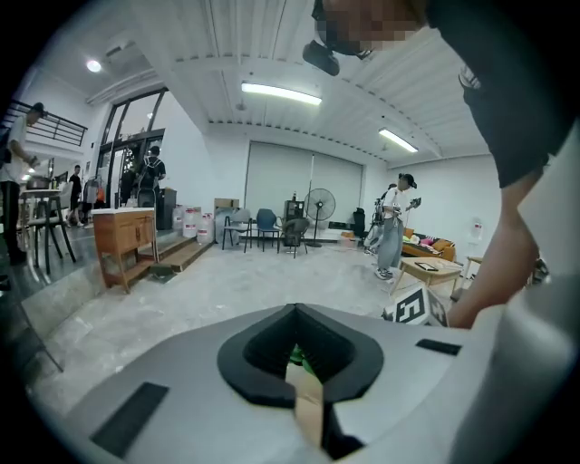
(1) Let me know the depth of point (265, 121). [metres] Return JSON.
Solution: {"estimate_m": 2.63}
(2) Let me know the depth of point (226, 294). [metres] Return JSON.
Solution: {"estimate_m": 1.14}
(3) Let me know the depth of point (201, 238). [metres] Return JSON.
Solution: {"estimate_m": 2.24}
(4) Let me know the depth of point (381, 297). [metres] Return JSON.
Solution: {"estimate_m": 1.25}
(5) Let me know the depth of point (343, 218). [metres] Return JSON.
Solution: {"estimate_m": 3.96}
